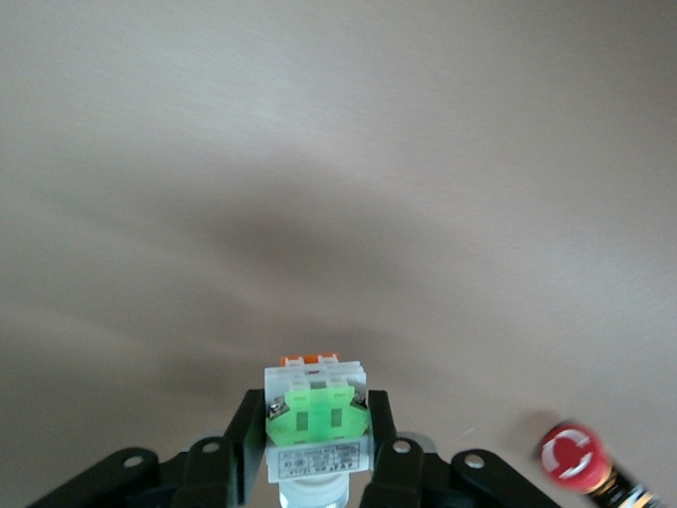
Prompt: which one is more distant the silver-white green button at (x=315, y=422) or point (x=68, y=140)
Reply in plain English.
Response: Comparing point (x=68, y=140) and the silver-white green button at (x=315, y=422), the more distant object is point (x=68, y=140).

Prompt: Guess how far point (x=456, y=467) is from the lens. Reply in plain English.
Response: By my estimate, point (x=456, y=467) is 10.7 centimetres from the camera.

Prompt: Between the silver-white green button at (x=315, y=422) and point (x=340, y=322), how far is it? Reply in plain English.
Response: The direct distance between point (x=340, y=322) and the silver-white green button at (x=315, y=422) works out to 8.9 centimetres.

